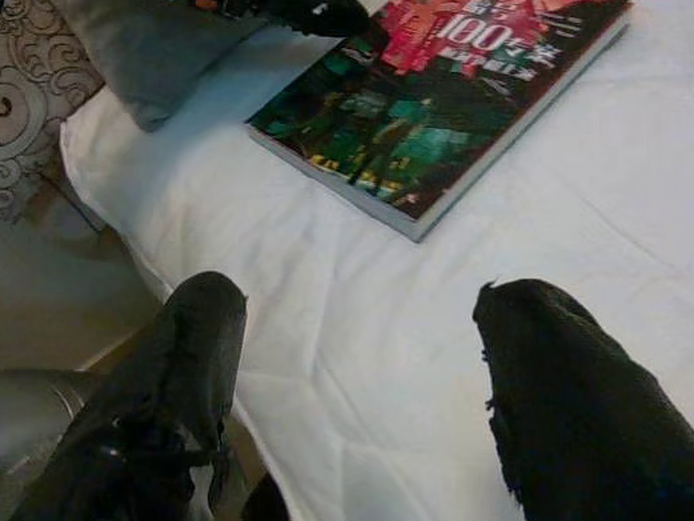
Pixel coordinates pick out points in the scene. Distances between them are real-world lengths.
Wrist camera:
Euclidean the spot at 430,163–the spot at 249,195 = 5 inches
the spot at 430,163 minus the spot at 644,413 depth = 8 inches
the spot at 249,195 depth value = 13 inches
distance from the spot at 301,311 to the spot at 374,165 = 3 inches
camera depth of the spot at 374,165 = 11 inches
the spot at 358,165 depth (from camera) = 12 inches
